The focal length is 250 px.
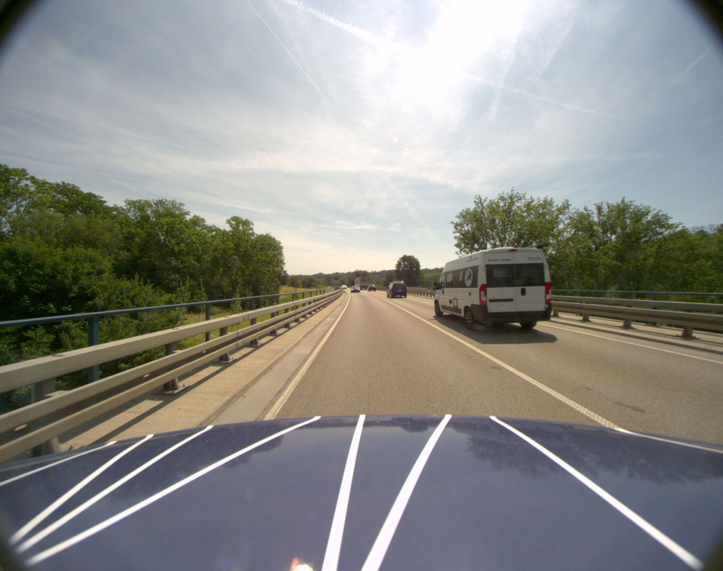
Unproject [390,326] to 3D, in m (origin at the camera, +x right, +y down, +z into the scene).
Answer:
(1.07, 1.51, 10.06)

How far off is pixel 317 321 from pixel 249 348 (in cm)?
618

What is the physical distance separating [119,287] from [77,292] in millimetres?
2362

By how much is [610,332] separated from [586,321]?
2796 mm

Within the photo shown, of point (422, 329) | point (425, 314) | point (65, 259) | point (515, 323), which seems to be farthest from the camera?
point (65, 259)

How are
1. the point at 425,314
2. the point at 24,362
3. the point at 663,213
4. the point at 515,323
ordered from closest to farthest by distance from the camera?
the point at 515,323 → the point at 425,314 → the point at 24,362 → the point at 663,213

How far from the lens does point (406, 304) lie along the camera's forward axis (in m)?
19.7

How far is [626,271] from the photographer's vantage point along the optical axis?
47915 millimetres

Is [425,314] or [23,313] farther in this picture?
[23,313]

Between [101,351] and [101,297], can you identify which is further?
[101,297]

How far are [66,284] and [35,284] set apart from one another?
4.48ft

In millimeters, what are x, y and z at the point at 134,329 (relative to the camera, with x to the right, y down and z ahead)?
(-14512, 2603, 16123)

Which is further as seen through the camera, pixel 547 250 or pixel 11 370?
pixel 11 370

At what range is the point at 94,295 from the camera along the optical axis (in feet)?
64.8

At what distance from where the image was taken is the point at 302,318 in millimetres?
9565

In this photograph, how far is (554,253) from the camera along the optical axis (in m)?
5.74

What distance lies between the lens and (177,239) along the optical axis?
1962 inches

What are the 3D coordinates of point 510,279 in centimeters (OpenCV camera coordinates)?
(329, -19, 566)

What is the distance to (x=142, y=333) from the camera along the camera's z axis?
18.4 m

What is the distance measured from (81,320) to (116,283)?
140 inches

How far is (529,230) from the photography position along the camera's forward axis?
33.3 m

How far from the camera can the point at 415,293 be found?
33.9 meters

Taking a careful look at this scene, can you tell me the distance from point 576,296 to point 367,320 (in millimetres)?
7895
